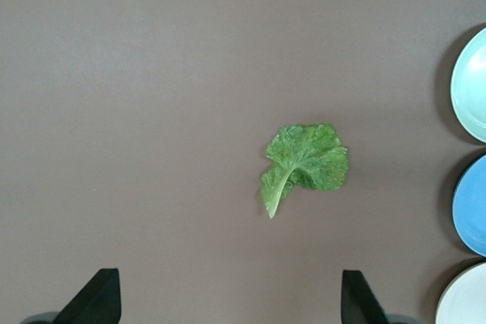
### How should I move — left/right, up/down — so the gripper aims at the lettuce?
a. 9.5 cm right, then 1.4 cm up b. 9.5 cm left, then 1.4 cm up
a

